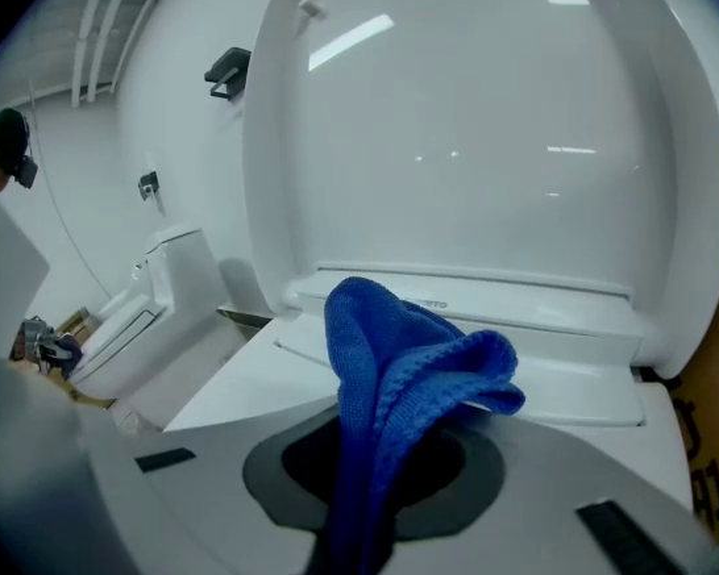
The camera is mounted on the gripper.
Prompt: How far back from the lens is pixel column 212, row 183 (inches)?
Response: 29.2 in

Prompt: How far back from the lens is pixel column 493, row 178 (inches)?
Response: 4.7 in

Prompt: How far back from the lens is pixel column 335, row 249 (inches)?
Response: 8.7 in

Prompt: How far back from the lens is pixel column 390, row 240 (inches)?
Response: 7.2 in

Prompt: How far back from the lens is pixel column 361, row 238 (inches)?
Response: 7.8 in

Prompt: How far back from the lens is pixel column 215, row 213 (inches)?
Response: 32.4 in

